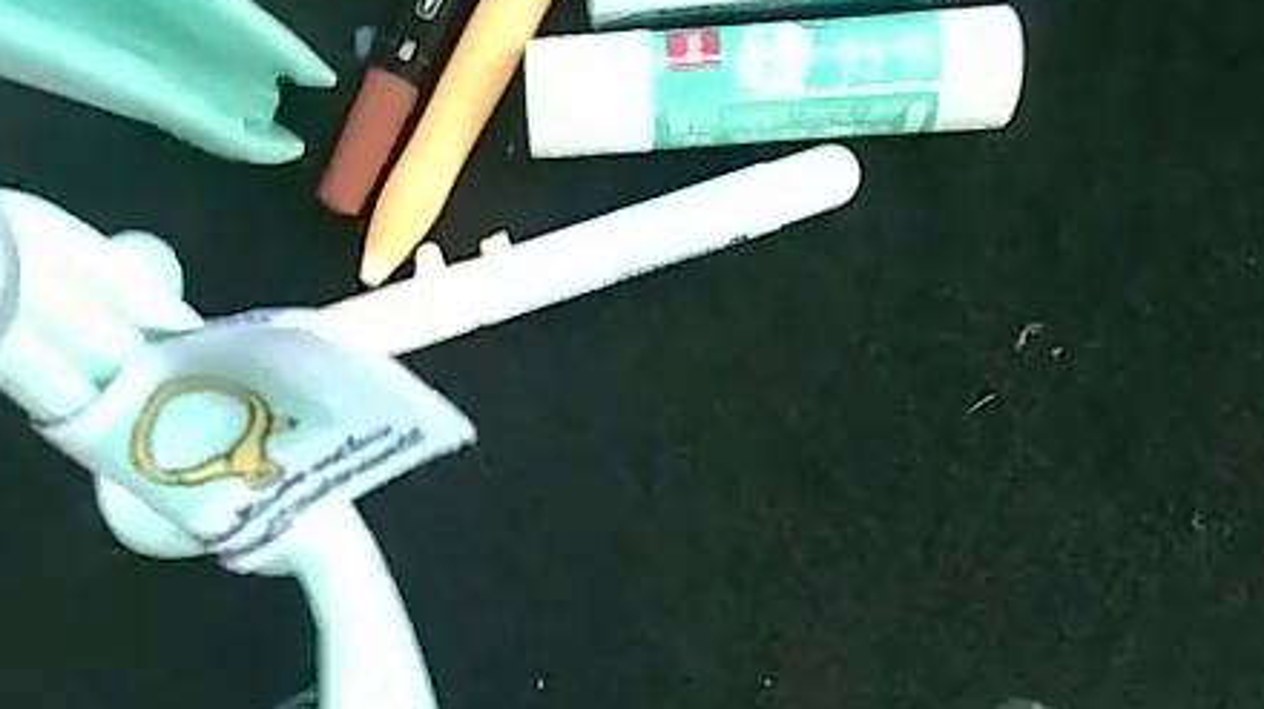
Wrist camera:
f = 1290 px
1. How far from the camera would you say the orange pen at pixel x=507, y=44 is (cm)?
Roughly 23.9 cm.
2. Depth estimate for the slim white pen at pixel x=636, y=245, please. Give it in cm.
About 23.1 cm from the camera.
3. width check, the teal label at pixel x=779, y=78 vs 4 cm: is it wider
no
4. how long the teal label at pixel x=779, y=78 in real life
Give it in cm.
5.0 cm, roughly.
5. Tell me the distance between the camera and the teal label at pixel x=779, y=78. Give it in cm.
The depth is 23.1 cm.
